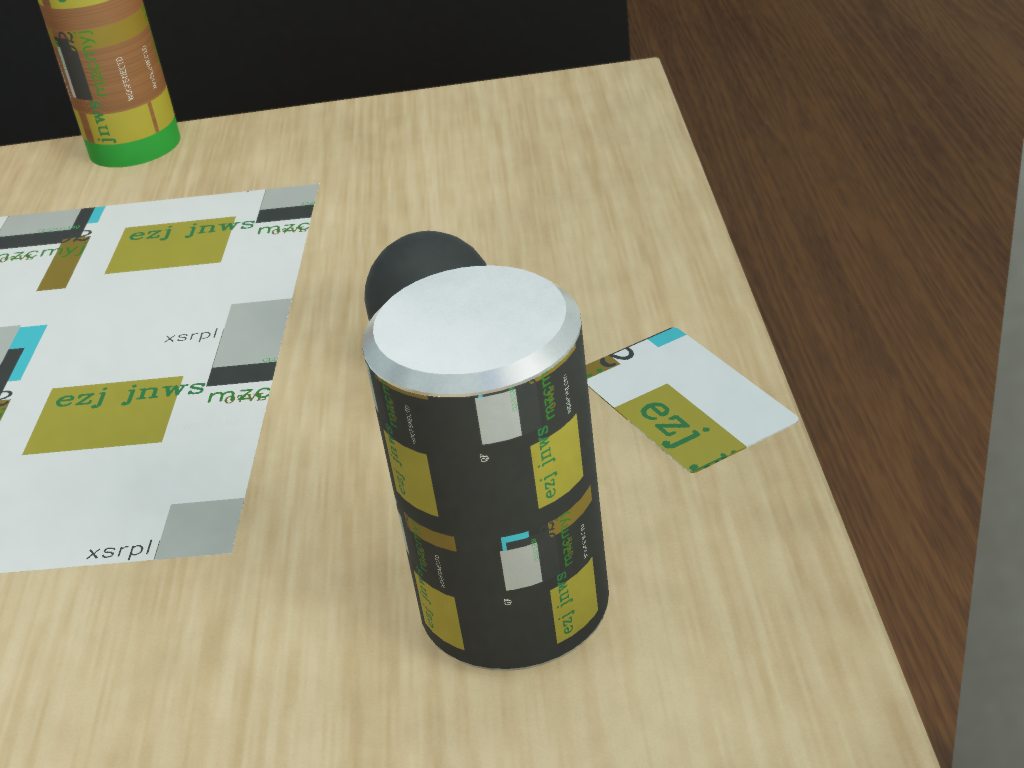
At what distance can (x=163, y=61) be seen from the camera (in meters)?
1.087

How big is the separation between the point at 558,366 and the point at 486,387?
0.076ft

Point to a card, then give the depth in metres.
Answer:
[686,399], 0.564 metres

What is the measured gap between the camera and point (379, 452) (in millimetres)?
560

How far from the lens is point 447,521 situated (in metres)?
0.416

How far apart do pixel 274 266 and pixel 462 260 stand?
15.1 cm

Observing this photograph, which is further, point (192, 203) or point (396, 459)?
point (192, 203)

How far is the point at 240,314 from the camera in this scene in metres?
0.659

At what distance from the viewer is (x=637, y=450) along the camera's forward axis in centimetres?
54.2

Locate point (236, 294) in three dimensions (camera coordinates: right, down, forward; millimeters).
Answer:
(-135, -44, 674)

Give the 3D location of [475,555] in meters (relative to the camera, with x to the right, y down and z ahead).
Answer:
(-0.011, 0.053, 0.422)

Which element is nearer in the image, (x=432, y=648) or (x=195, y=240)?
(x=432, y=648)

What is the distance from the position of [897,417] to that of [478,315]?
1396 millimetres

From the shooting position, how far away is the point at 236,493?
1.801 feet

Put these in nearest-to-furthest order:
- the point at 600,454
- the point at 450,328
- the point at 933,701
the point at 450,328 → the point at 600,454 → the point at 933,701

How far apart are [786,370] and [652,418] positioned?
130.0cm

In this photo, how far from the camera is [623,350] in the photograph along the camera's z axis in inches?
23.50

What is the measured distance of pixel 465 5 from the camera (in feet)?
3.534
